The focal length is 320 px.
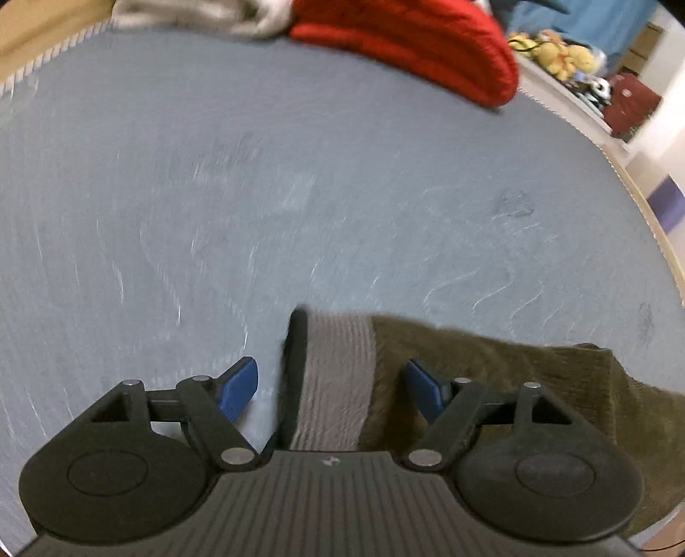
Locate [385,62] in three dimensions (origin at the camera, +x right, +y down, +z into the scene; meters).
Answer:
(0.110, -0.520, 0.590)

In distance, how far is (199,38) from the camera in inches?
19.80

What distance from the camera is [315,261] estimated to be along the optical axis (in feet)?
0.908

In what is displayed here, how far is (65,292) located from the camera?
19.7 centimetres

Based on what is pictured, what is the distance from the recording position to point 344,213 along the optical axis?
316 mm

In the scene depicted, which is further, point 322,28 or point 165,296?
point 322,28

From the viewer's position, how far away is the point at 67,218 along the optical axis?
229mm

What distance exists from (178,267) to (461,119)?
1.951 ft

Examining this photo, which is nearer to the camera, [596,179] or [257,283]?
[257,283]

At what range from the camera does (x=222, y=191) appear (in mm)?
292

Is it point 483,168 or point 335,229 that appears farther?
point 483,168

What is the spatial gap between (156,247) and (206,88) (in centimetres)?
31.4

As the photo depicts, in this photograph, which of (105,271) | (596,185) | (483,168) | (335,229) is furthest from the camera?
(596,185)

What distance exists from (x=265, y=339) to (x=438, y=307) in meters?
0.157

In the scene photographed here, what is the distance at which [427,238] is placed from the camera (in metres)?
0.330

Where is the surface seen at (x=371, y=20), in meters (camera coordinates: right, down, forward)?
(0.069, -0.554, 0.479)

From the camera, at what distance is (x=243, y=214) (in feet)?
0.932

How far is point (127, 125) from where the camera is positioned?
1.022 feet

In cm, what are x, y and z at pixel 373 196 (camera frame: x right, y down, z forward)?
(4.0, -10.4, 34.1)

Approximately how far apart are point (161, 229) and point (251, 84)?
0.321 metres

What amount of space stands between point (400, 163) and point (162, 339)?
1.126 ft

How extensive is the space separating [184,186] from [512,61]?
713mm

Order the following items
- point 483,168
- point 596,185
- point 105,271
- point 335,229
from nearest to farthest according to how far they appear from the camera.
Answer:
1. point 105,271
2. point 335,229
3. point 483,168
4. point 596,185
